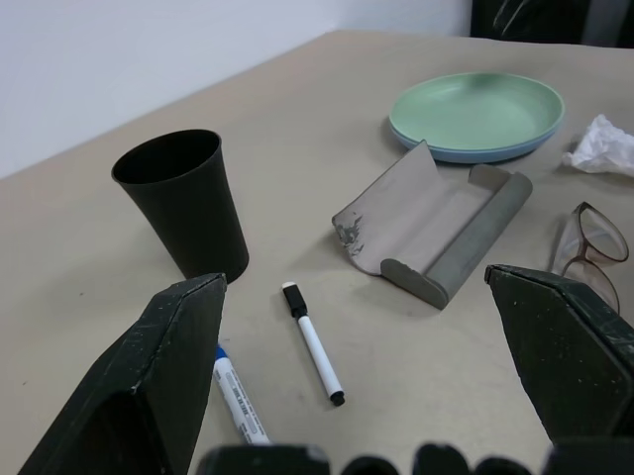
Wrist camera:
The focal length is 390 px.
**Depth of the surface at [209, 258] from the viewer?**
31.7 cm

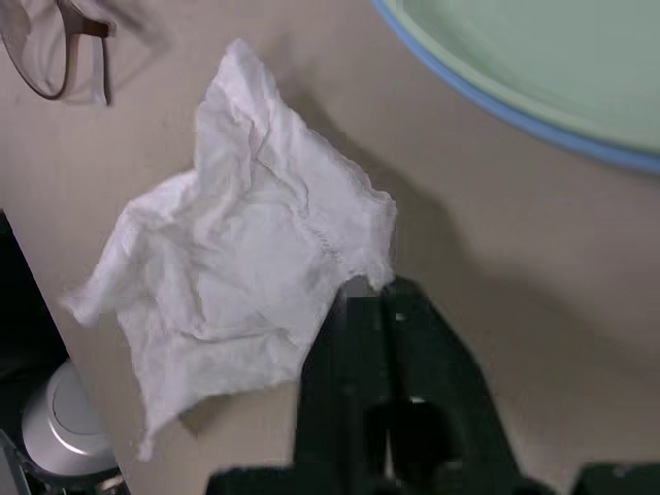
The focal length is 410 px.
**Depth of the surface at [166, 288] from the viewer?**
12.2 cm

